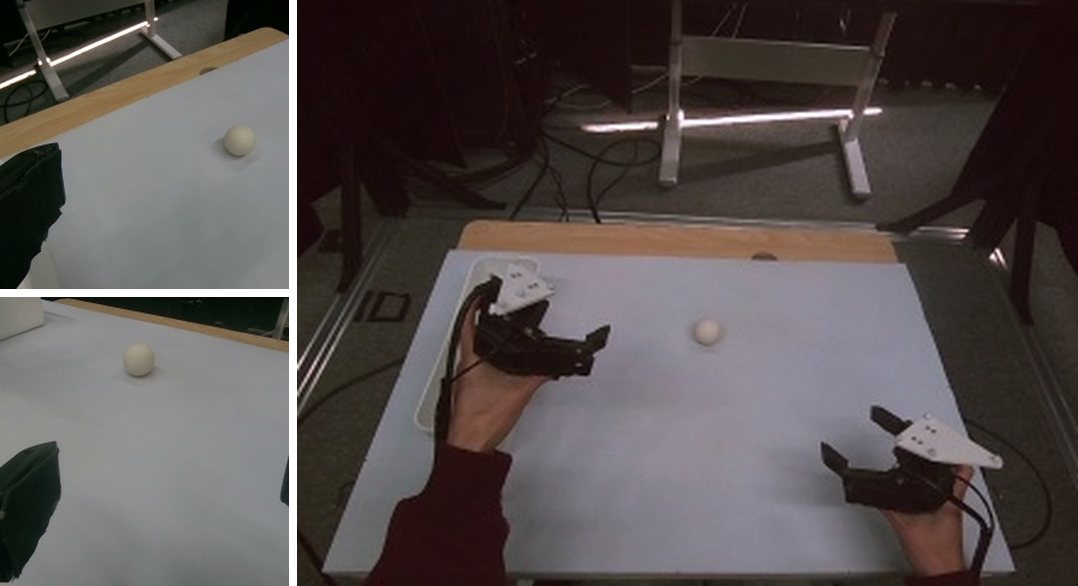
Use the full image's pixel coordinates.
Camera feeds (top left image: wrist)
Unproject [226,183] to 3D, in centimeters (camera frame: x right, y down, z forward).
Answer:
(10.1, 4.8, 31.3)

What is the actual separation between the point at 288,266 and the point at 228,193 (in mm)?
96

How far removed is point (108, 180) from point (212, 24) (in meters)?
2.014

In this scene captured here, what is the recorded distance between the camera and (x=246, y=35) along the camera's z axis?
0.595 metres

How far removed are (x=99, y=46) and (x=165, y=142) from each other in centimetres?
171.3

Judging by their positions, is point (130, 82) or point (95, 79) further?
point (95, 79)

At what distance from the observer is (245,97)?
41.8cm

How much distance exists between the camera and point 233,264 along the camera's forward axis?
0.251 meters

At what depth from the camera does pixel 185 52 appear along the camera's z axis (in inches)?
69.28

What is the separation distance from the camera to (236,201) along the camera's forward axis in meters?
0.295

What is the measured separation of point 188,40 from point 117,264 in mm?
1855

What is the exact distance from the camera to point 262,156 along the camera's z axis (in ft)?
1.094

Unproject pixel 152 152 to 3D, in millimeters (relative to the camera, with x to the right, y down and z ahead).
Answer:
(11, 11, 357)

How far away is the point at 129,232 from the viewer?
284 millimetres

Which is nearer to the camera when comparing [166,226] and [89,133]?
[166,226]

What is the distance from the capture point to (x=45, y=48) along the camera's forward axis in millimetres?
1913
